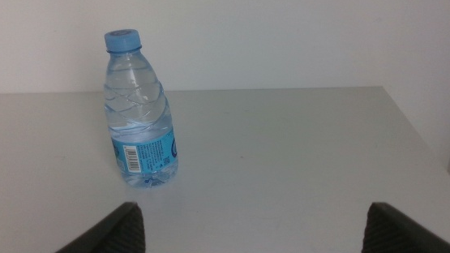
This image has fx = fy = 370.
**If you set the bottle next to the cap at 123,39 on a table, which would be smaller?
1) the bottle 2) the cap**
2

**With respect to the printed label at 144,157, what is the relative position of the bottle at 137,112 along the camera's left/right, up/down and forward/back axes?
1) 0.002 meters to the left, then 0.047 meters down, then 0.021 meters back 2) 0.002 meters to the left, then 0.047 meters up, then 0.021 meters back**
2

